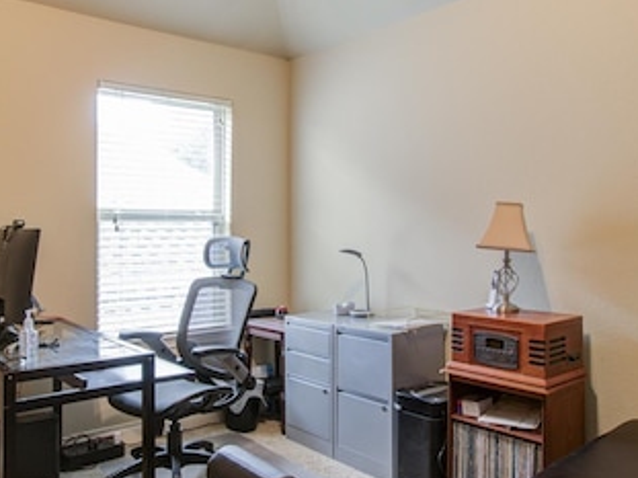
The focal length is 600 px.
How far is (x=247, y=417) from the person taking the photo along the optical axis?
3602 mm

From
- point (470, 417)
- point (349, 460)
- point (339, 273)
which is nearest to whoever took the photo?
point (470, 417)

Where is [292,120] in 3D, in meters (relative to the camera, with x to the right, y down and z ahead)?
(-0.19, -0.84, 4.19)

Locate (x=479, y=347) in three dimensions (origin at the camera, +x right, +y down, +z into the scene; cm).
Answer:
(68, 46, 259)

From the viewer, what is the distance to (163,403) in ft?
8.79

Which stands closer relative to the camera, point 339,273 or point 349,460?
point 349,460

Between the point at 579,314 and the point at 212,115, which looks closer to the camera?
the point at 579,314

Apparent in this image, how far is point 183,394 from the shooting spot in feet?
9.06

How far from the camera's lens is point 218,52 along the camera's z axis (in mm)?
3836

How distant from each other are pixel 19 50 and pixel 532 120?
2578 mm

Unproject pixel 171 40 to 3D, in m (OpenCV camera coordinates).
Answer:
(-0.90, -1.21, 3.61)

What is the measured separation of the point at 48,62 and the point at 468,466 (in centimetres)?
286

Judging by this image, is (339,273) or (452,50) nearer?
(452,50)

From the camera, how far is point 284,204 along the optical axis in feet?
13.8

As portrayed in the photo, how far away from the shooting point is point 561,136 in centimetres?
273

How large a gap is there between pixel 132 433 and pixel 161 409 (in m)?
0.99

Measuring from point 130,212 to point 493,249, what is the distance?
2.05 metres

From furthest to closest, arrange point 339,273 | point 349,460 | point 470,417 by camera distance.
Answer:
point 339,273 → point 349,460 → point 470,417

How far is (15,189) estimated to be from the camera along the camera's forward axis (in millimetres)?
3045

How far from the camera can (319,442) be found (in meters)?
3.33

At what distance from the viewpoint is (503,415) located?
99.7 inches

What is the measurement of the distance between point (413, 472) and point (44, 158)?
2.43 m

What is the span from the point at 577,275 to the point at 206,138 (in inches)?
92.2
